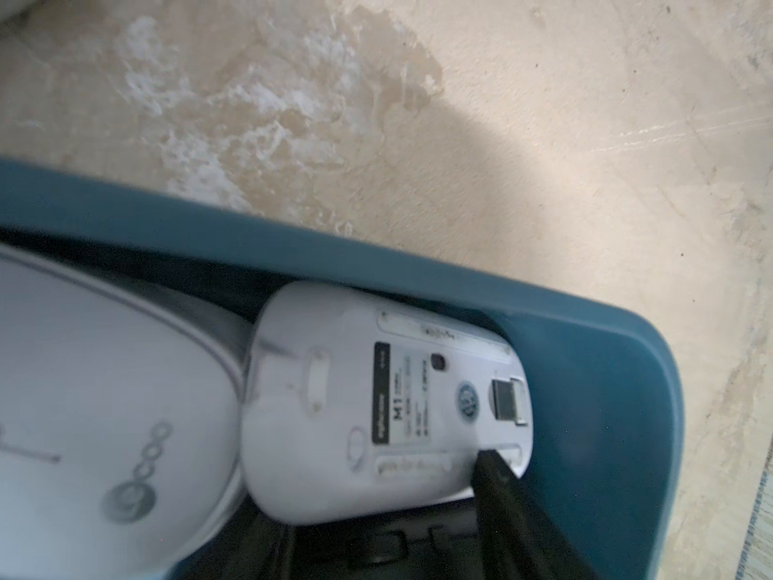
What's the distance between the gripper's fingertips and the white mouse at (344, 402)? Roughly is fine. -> 39 mm
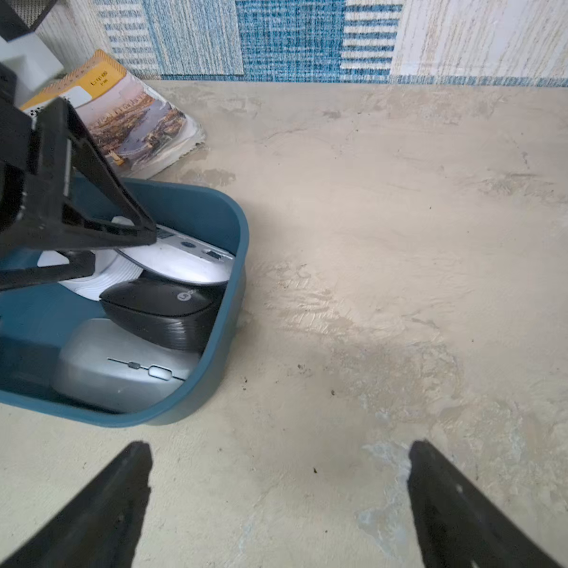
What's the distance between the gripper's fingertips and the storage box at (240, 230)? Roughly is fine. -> 165 mm
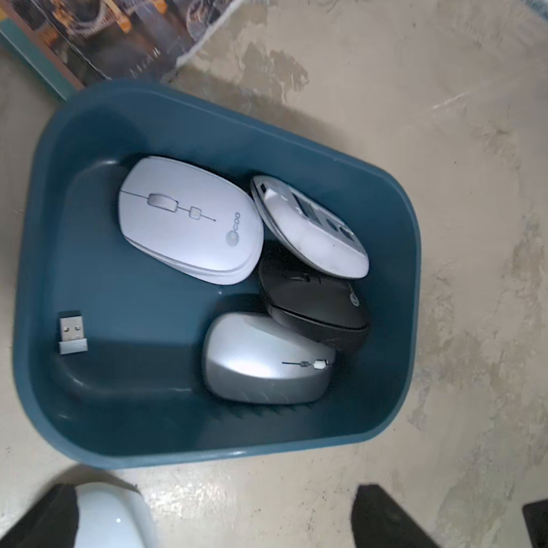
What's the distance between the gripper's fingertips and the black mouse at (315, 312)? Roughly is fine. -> 158 mm
